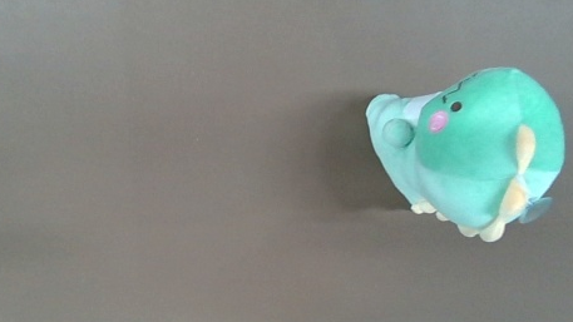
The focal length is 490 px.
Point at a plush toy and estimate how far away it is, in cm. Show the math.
Pixel: (473, 149)
Endpoints: (455, 85), (493, 239)
Apparent span = sqrt((493 - 455)^2 + (239 - 85)^2) = 159 px
True span: about 12.3 cm
Depth = focal length * true span / apparent span = 490 * 12.3 / 159 = 37.9 cm
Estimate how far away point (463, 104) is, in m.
0.36
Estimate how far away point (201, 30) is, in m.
0.49
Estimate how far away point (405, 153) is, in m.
0.43
